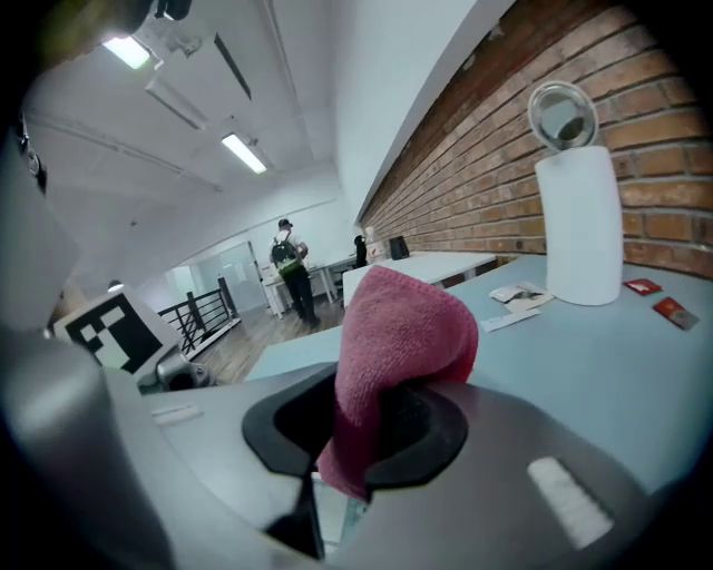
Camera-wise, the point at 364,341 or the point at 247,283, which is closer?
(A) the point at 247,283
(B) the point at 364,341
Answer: (B) the point at 364,341
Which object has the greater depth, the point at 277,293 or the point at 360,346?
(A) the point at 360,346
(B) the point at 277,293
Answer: (B) the point at 277,293
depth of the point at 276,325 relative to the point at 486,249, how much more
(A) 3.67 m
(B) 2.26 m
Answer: (B) 2.26 m
